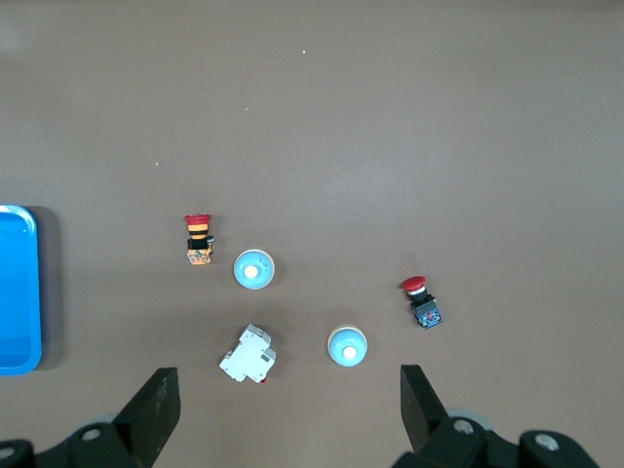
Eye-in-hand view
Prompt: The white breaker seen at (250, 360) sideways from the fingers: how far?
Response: 84 millimetres to the left

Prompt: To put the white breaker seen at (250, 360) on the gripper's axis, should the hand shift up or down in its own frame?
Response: Down

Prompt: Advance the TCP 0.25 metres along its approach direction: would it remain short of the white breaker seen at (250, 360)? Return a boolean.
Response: True

